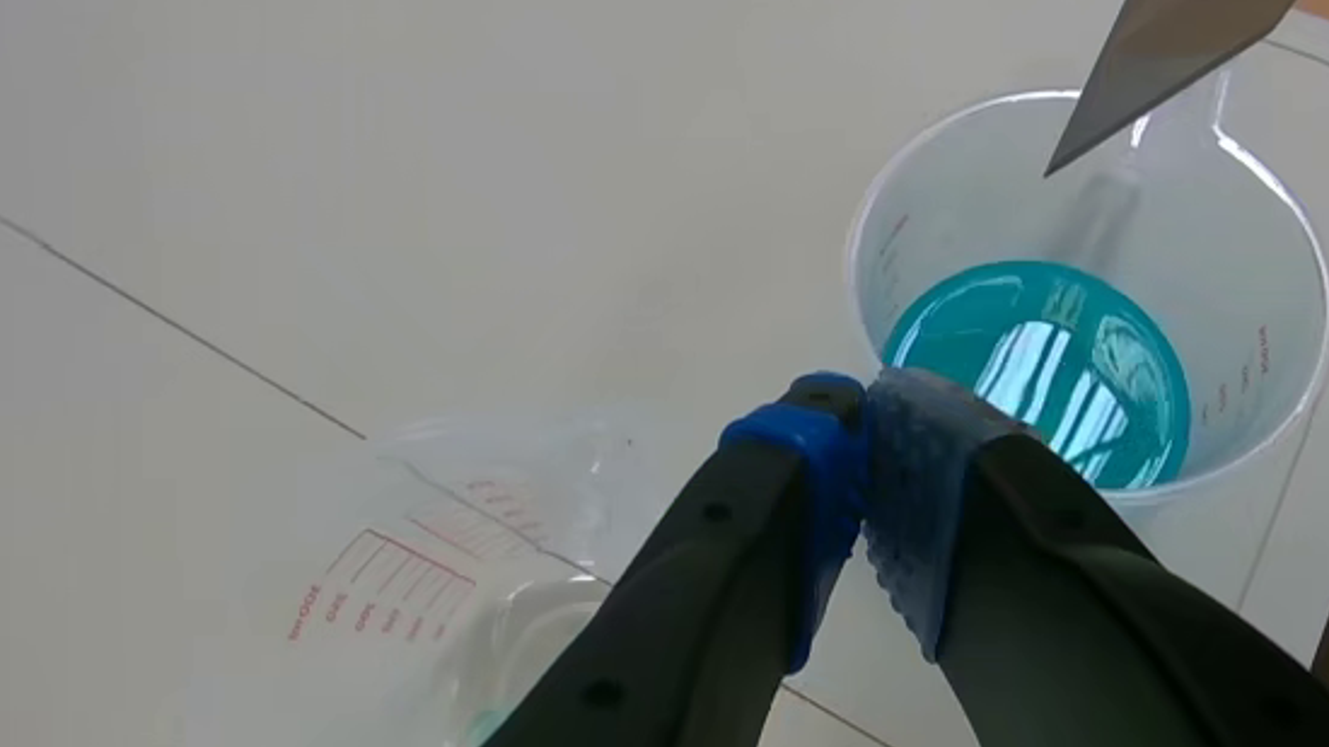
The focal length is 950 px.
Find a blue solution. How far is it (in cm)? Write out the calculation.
Pixel: (1037, 337)
Opposite edges: (936, 286), (1187, 436)
Size in the image = sqrt((1187 - 936)^2 + (436 - 286)^2) = 292 px
True size ≈ 7.2 cm
Depth = focal length * true size / size in the image = 950 * 7.2 / 292 = 23.4 cm
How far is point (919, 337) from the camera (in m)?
0.247
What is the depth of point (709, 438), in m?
0.270
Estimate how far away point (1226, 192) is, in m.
0.199
